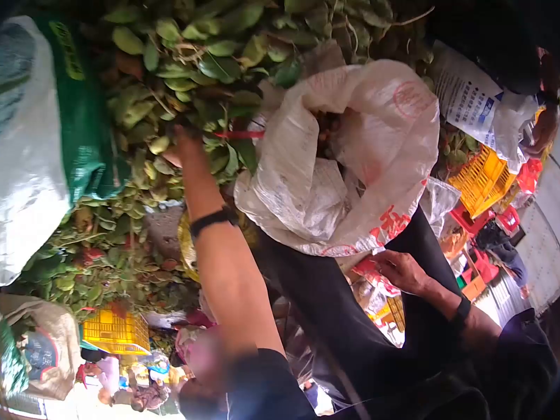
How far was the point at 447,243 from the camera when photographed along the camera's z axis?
1.854 m

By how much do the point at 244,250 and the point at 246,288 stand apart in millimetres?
53

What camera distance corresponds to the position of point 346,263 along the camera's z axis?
4.359 feet

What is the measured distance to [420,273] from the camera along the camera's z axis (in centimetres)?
33.1

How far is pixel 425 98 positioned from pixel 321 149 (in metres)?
0.259

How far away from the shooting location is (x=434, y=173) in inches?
25.32

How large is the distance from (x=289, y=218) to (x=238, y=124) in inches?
8.95

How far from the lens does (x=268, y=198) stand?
339mm

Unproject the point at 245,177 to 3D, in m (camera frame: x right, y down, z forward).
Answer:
(-0.069, -0.065, 0.429)

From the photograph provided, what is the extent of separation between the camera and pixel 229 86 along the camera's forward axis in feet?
1.071

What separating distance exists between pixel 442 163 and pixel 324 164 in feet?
1.830

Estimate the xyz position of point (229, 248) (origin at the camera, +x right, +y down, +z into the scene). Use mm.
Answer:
(-62, 47, 259)

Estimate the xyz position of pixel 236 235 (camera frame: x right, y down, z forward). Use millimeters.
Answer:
(-57, 33, 280)

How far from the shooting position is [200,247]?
0.244m

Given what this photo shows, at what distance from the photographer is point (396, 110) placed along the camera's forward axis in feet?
0.986

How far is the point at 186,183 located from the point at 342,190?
27.2cm

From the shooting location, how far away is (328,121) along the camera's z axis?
16.49 inches
